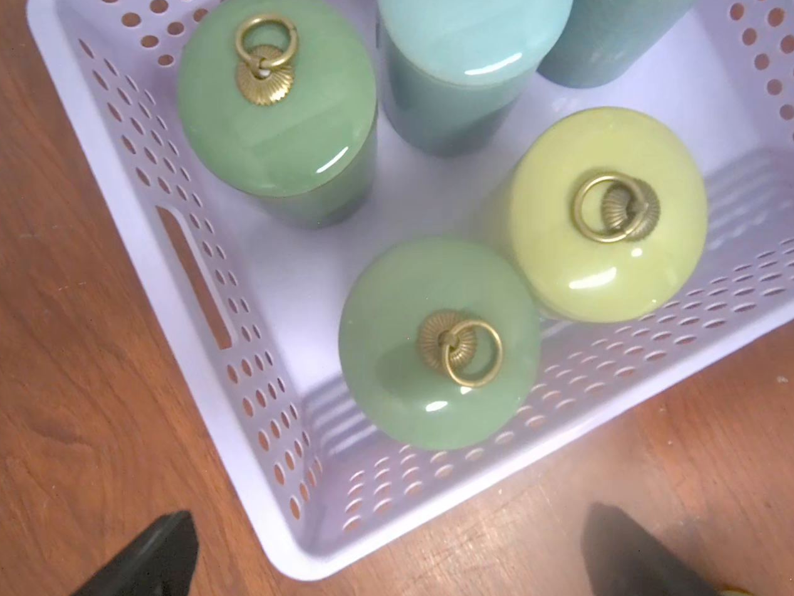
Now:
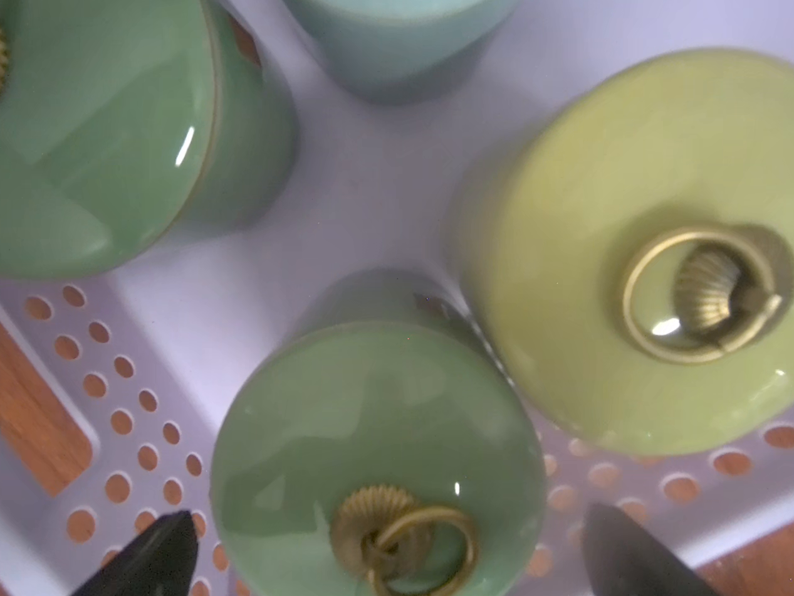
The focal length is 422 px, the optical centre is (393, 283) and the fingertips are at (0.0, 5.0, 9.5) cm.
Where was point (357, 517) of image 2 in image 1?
[433, 330]
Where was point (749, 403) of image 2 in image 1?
[648, 279]
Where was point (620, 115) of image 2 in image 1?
[573, 129]
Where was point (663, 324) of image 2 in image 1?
[595, 224]
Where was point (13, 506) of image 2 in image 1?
[205, 342]
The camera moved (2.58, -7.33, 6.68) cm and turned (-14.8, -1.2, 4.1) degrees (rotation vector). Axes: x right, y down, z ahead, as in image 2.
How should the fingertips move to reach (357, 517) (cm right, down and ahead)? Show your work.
Match in image 1: (433, 330)
Lens distortion: small
Corrected for the turn = (433, 330) rotated by (14.8, 1.2, -4.1) degrees = (442, 217)
Disparity in y = 217 - 517 = -300 px
Pixels from centre = 217 - 283 = -66 px
Depth = (focal length · move down - pixels from centre · move ahead) / disparity = (422 · (-7.33) - (-66) · 6.68) / (-300) = (-3093.26 - (-440.88)) / (-300) = -2652.38 / (-300) = 8.8 cm
Right of the camera ≈ -0.7 cm
Down from the camera ≈ 4.6 cm
Offset = (right, down, depth) - fingertips = (-0.7, 4.6, 8.8) - (0.0, 5.0, 9.5) = (-0.7, -0.4, -0.7) cm
Is that point where the fingertips would close? yes
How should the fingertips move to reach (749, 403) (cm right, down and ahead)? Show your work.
Match in image 1: (648, 279)
Lens distortion: small
Corrected for the turn = (648, 279) rotated by (14.8, 1.2, -4.1) degrees = (667, 146)
Disparity in y = 146 - 403 = -257 px
Pixels from centre = 146 - 283 = -137 px
Depth = (focal length · move down - pixels from centre · move ahead) / disparity = (422 · (-7.33) - (-137) · 6.68) / (-257) = (-3093.26 - (-915.16)) / (-257) = -2178.1 / (-257) = 8.5 cm
Right of the camera ≈ 7.2 cm
Down from the camera ≈ 2.2 cm
Offset = (right, down, depth) - fingertips = (7.2, 2.2, 8.5) - (0.0, 5.0, 9.5) = (7.2, -2.8, -1.0) cm
Is that point where the fingertips would close? no
